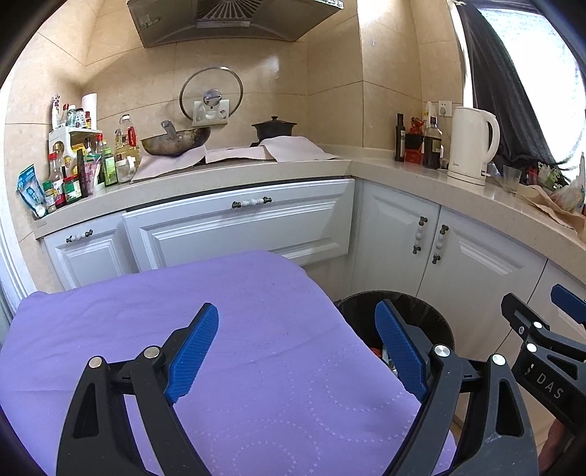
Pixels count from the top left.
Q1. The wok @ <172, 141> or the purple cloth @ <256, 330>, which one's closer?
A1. purple cloth

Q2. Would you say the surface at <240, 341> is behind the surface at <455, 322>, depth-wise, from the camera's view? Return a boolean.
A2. False

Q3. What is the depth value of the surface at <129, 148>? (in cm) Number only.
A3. 62.8

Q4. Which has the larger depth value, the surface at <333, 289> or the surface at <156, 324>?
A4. surface at <333, 289>

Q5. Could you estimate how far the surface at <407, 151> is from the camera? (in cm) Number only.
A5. 94.2

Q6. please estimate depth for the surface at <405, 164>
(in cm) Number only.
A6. 81.3

